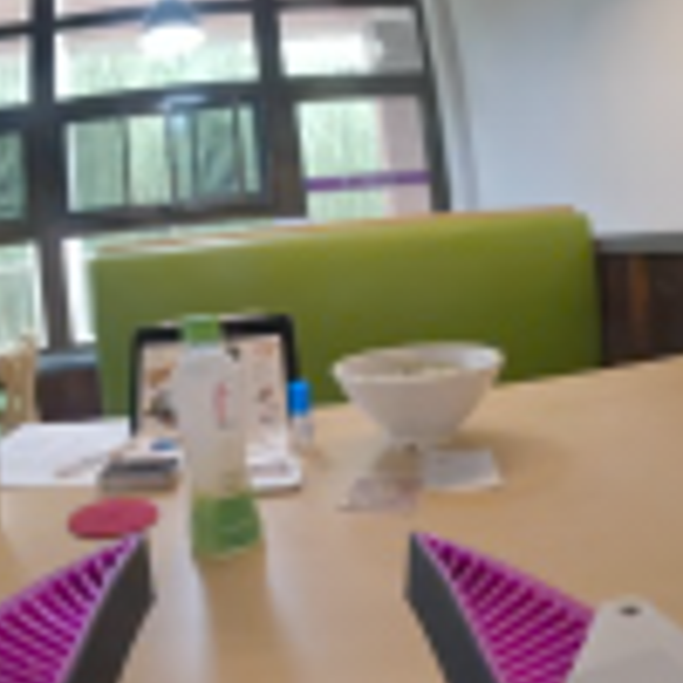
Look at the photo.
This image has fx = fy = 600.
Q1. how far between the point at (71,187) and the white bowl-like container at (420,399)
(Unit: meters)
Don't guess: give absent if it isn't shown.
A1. It's about 3.00 meters.

